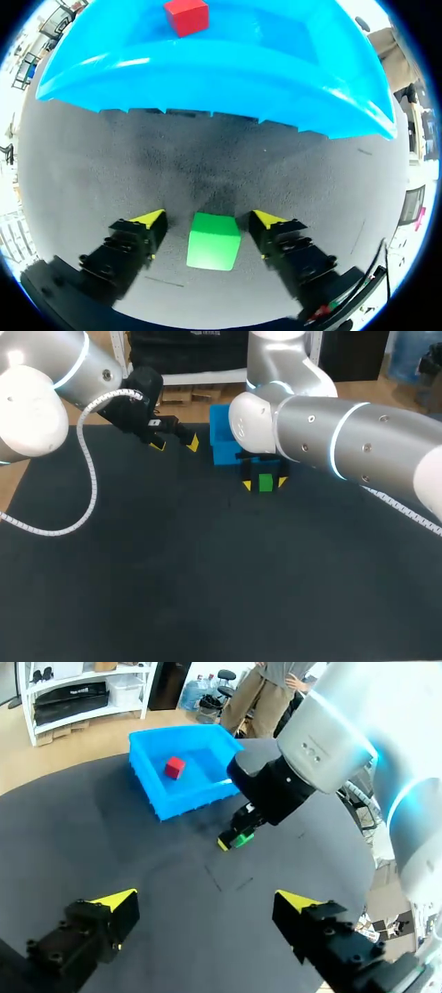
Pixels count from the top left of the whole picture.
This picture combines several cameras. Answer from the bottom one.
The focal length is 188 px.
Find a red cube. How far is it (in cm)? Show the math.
Position in the image: (173, 768)
Opposite edges: (170, 778), (178, 757)
Apparent size = sqrt((178 - 170)^2 + (778 - 757)^2) = 22 px
Actual size: about 4.2 cm
Distance = focal length * actual size / apparent size = 188 * 4.2 / 22 = 35.9 cm
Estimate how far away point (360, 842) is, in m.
0.555
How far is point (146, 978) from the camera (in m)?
0.182
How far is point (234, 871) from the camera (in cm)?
31.3
